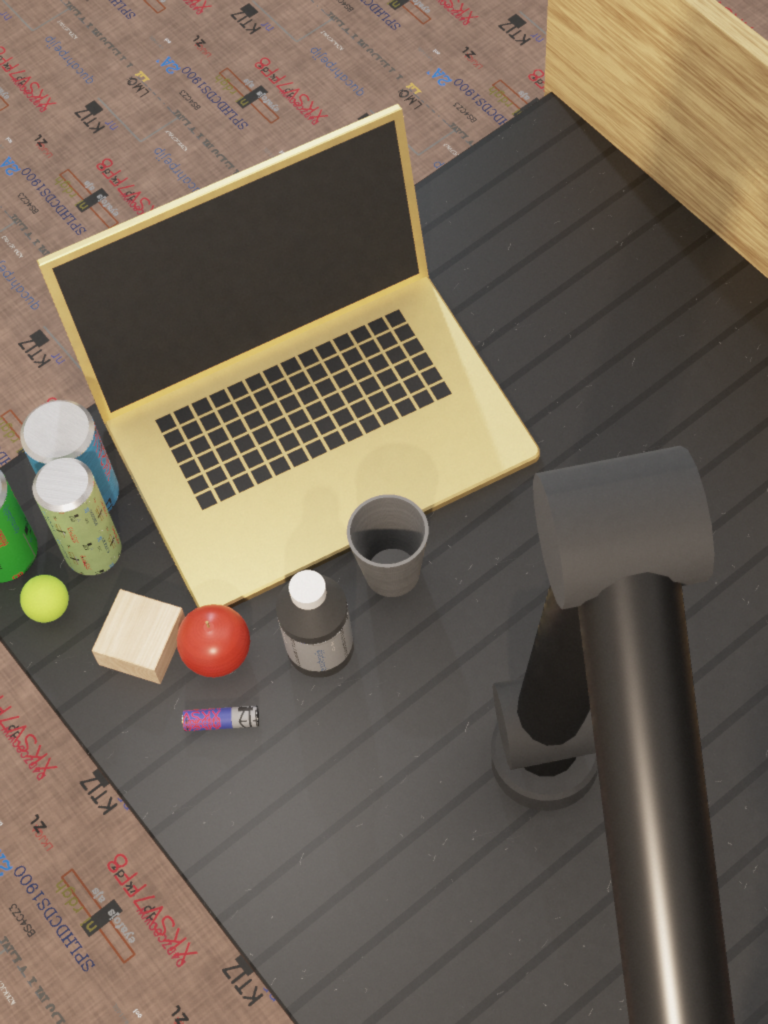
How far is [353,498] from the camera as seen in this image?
1.591m

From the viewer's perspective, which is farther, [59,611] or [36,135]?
[36,135]

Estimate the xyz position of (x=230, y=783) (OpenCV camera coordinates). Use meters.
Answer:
(-0.133, 0.234, 1.481)

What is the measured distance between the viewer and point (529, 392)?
5.407 ft

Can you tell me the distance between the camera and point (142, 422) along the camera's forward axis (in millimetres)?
1643

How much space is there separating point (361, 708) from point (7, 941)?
1022 mm

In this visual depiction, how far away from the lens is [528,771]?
1435 millimetres

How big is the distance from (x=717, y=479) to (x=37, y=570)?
0.636 meters

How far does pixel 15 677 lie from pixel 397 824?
116.9 centimetres

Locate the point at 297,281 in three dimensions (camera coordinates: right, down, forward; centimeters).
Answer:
(-8.2, -21.9, 162.7)

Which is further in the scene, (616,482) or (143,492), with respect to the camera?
(143,492)

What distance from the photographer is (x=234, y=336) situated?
1641mm

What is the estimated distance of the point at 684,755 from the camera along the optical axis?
0.862 metres

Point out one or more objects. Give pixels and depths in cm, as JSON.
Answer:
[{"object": "block", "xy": [139, 636], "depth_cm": 151.4}, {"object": "laptop", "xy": [282, 361], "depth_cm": 166.6}]

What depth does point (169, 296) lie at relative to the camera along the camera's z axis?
1.567 meters

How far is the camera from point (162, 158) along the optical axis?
2923mm

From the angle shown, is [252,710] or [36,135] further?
[36,135]

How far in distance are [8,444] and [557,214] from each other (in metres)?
1.218
